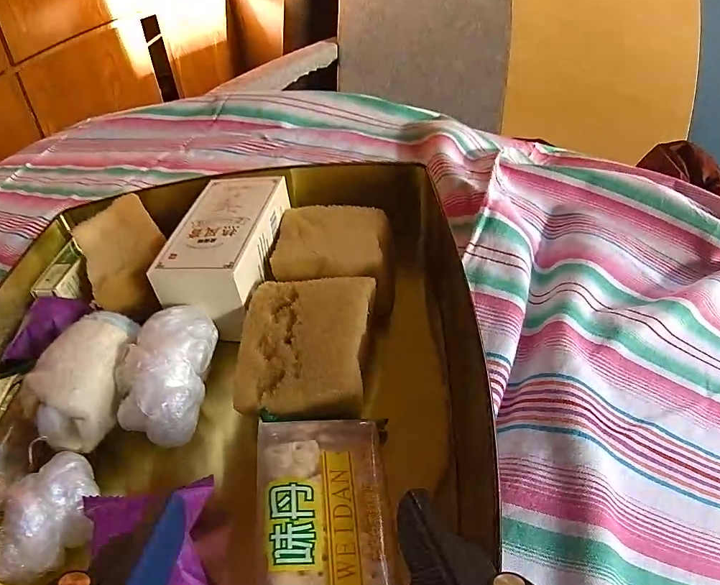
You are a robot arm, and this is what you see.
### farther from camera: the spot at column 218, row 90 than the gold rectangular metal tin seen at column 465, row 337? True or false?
True.

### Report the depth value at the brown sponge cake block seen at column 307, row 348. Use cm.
18.3 centimeters.

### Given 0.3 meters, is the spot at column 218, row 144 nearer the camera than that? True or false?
False.

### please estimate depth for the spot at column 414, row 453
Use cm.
17.9 centimeters.

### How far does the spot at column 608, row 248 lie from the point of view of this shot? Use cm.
27.9 centimeters.

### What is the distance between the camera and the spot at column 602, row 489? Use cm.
15.3 centimeters.

